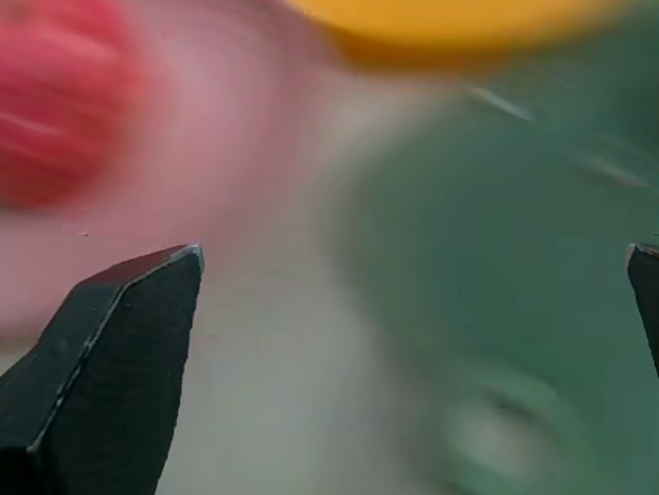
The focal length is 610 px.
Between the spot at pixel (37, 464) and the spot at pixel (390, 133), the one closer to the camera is the spot at pixel (37, 464).
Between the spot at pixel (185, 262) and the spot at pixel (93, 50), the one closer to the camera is the spot at pixel (185, 262).
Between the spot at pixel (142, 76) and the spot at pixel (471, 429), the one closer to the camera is the spot at pixel (471, 429).
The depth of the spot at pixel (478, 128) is 22.5 cm.
